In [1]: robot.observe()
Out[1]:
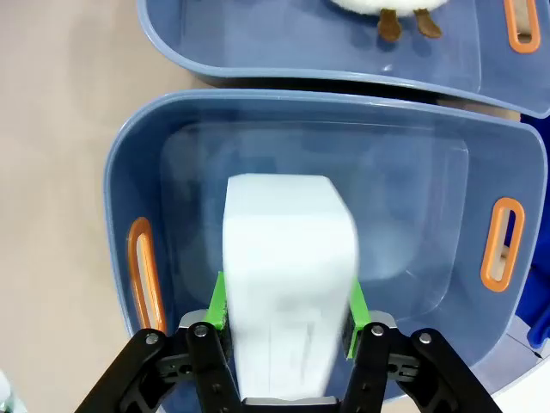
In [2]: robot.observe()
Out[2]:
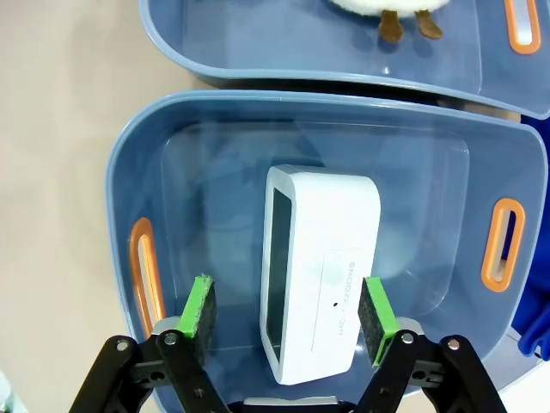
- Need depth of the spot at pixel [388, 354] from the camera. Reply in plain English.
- Relative to the camera, the spot at pixel [388, 354] sits at a depth of 8.9 centimetres.
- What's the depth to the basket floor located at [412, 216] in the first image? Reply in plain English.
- The basket floor located at [412, 216] in the first image is at a depth of 22.1 centimetres.
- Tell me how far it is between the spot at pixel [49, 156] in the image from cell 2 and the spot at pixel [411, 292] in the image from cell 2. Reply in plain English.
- From the spot at pixel [49, 156] in the image from cell 2 to the spot at pixel [411, 292] in the image from cell 2 it is 28.8 centimetres.
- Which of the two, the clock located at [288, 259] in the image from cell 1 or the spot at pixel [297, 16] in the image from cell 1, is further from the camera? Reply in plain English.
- In terms of distance to the camera, between the clock located at [288, 259] in the image from cell 1 and the spot at pixel [297, 16] in the image from cell 1 the larger belongs to the spot at pixel [297, 16] in the image from cell 1.
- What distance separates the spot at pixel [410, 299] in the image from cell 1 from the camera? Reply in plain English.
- In camera coordinates, the spot at pixel [410, 299] in the image from cell 1 has a depth of 24.1 centimetres.
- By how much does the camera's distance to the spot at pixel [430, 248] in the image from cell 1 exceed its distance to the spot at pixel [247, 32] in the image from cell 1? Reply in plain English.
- The offset in depth of the spot at pixel [430, 248] in the image from cell 1 relative to the spot at pixel [247, 32] in the image from cell 1 is 5.8 centimetres.
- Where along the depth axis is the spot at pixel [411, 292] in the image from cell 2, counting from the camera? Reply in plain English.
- The range from the camera to the spot at pixel [411, 292] in the image from cell 2 is 24.0 centimetres.
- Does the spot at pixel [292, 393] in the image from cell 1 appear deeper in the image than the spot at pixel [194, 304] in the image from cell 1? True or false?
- False
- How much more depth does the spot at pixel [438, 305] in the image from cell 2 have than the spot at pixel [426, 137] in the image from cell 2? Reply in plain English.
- The depth of the spot at pixel [438, 305] in the image from cell 2 exceeds that of the spot at pixel [426, 137] in the image from cell 2 by 3.6 centimetres.
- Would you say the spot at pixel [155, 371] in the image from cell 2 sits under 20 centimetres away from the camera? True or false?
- True
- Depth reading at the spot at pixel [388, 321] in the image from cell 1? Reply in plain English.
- The distance from the camera to the spot at pixel [388, 321] in the image from cell 1 is 11.2 centimetres.
